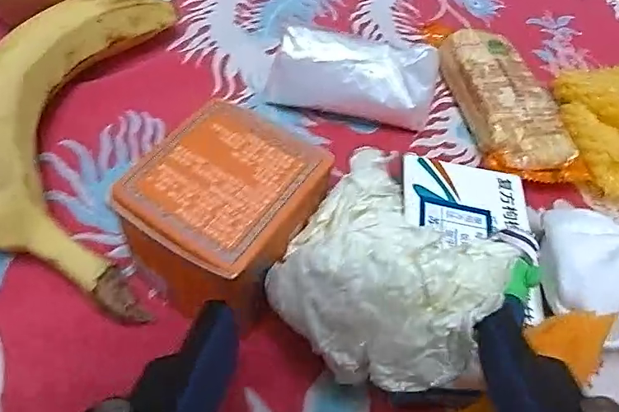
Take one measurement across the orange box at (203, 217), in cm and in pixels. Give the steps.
True size ~ 5.6 cm
Opposite edges: (166, 285), (260, 117)
Size in pixels = sqrt((260 - 166)**2 + (285 - 117)**2) = 193 px
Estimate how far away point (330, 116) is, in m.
0.220
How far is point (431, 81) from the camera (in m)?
0.212
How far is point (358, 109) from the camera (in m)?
0.212
